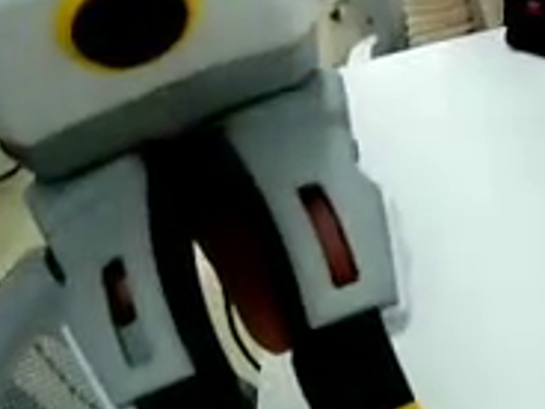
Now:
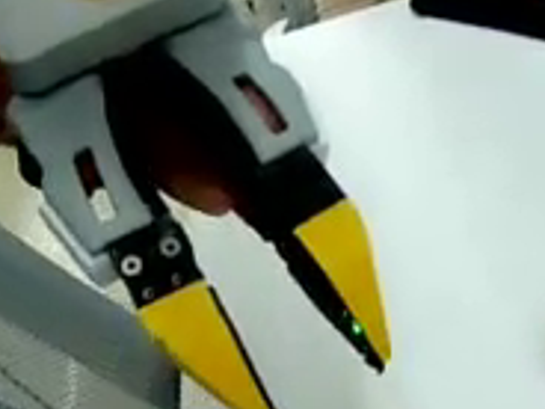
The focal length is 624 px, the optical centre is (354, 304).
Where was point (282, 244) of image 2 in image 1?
moved
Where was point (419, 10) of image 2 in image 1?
[514, 44]
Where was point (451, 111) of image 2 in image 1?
out of view
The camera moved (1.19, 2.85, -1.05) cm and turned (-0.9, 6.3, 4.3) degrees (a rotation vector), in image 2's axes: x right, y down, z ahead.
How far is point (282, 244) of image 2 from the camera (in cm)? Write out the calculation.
In image 1: it moved, so can't triangulate
Estimated depth ≈ 18.2 cm
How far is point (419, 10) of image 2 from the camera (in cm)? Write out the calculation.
In image 1: (514, 44)
Lens distortion: too large to triangulate
Estimated depth ≈ 65.8 cm
